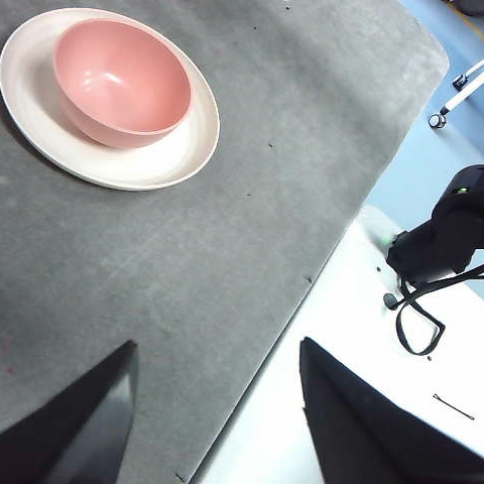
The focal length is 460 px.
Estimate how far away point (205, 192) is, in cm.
45.6
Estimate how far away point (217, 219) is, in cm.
44.7
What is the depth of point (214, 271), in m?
0.420
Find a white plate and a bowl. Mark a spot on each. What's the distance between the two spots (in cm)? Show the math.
White plate: at (164, 163), depth ≈ 44.4 cm
Bowl: at (124, 83), depth ≈ 45.2 cm
Difference in the image plane ≈ 9.0 cm
Depth difference = 45.2 - 44.4 = 0.8 cm
Total distance = √(difference in the image plane² + depth difference²) = √(9.0² + 0.8²) = 9.0 cm
